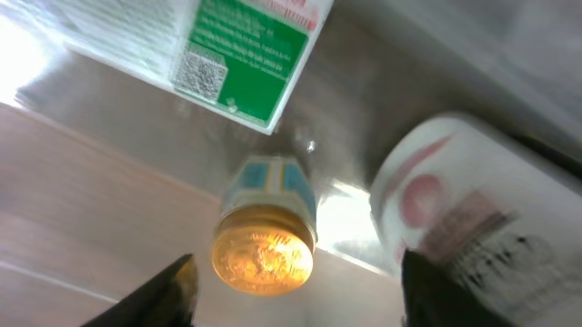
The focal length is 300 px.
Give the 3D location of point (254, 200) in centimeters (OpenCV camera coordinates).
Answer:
(-1.3, 1.4, 11.3)

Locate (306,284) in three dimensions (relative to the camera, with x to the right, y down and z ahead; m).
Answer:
(0.012, 0.083, 0.200)

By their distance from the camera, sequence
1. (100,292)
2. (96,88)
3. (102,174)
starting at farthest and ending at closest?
1. (100,292)
2. (102,174)
3. (96,88)

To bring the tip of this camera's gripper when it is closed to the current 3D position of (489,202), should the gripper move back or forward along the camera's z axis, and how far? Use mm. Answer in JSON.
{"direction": "back", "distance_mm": 17}

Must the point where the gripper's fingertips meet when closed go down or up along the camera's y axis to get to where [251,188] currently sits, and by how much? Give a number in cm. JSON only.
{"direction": "up", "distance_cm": 2.4}

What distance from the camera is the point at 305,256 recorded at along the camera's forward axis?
0.352 feet

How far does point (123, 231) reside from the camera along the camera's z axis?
179 millimetres

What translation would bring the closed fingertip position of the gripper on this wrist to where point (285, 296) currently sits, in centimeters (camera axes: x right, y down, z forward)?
(-0.2, 5.9, 11.2)

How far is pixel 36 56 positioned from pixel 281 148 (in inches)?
4.56

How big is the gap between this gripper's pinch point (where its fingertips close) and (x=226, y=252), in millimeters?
26

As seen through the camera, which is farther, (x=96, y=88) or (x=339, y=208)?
(x=339, y=208)

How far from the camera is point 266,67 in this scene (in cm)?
9.6

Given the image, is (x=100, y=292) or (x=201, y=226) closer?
(x=201, y=226)

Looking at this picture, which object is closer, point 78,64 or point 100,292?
point 78,64

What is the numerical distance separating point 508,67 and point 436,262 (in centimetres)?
9.8

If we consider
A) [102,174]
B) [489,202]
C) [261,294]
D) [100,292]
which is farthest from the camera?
[100,292]

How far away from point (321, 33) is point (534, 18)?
0.279ft

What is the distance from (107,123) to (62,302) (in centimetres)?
16.2

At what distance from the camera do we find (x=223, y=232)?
108 millimetres

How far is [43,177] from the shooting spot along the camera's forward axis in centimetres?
16.0

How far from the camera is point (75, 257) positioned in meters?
0.191

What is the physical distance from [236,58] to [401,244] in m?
0.083

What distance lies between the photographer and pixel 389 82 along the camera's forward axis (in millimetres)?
131

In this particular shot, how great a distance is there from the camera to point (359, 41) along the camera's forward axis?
0.402ft

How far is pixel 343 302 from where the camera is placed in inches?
8.20

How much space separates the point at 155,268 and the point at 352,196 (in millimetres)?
138

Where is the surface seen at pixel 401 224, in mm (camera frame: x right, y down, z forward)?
(39, 22, 102)
